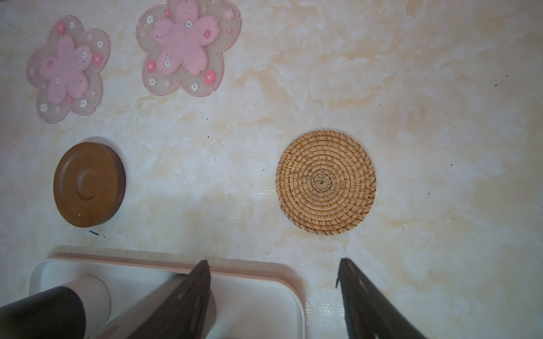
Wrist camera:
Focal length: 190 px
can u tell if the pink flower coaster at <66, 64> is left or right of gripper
Easy: left.
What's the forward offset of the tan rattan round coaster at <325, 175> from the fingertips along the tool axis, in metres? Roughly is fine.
Approximately 0.12 m.
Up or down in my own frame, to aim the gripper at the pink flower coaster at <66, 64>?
It's up.
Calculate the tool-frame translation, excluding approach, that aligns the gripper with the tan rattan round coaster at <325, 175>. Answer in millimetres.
Move 60 mm right and 20 mm down.
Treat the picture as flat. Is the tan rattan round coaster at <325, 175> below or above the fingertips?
In the picture, the tan rattan round coaster at <325, 175> is above the fingertips.
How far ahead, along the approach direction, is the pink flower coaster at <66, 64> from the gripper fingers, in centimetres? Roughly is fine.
26 cm more.
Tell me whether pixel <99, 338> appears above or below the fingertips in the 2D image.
Pixel <99, 338> appears below the fingertips in the 2D image.
